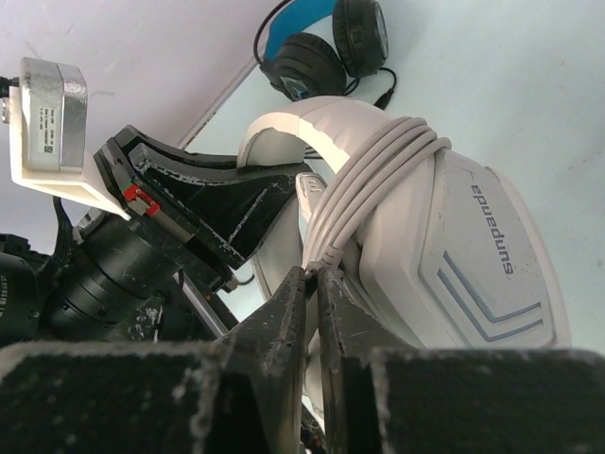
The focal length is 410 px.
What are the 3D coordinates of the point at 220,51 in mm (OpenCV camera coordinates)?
(-140, -300, 698)

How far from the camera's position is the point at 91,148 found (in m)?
0.661

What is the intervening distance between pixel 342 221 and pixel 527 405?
0.120m

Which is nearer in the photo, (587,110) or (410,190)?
(410,190)

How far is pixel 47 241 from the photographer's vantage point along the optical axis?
712mm

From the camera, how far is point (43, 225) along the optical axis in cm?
69.0

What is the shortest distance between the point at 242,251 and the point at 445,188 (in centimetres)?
15.1

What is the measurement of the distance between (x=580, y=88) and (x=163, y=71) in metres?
0.584

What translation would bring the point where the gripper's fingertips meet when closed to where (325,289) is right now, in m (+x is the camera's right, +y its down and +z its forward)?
(0.004, 0.001, -0.029)

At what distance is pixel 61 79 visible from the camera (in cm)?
17.5

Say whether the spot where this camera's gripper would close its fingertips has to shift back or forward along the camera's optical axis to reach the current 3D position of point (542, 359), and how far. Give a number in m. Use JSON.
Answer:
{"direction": "back", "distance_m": 0.116}

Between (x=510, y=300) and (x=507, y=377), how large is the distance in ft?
0.418

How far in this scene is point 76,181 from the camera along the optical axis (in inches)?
7.41

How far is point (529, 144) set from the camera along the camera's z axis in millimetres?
448

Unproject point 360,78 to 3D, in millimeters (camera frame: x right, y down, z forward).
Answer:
(81, -208, 566)

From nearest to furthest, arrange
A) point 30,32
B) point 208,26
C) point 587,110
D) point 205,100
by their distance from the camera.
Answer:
1. point 587,110
2. point 30,32
3. point 208,26
4. point 205,100

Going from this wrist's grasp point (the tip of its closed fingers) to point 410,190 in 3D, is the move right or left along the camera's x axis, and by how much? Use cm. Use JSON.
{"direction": "right", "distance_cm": 3.7}

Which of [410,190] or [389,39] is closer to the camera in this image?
[410,190]

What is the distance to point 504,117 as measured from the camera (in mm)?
468

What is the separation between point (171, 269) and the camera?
24.5 cm

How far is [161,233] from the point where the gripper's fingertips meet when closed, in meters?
0.105

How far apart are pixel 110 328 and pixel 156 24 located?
1.704 feet

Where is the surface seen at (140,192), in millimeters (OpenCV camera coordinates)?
(-81, -17, 206)

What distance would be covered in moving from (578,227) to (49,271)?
45.6cm

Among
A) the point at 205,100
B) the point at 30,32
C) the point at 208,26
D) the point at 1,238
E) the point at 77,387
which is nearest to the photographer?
the point at 77,387

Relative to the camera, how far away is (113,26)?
1.873 ft

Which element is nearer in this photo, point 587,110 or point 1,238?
point 1,238
